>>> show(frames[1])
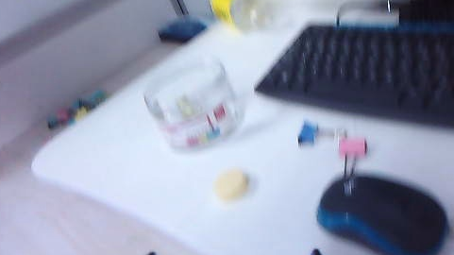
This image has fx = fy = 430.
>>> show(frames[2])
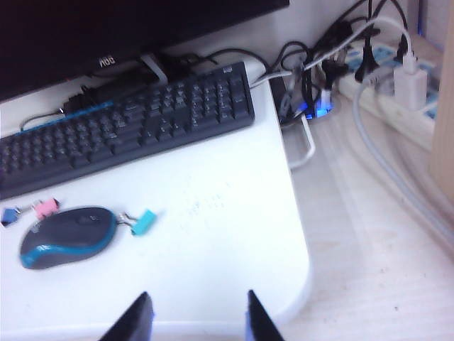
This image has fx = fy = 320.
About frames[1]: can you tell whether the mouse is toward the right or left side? right
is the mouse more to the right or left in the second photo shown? left
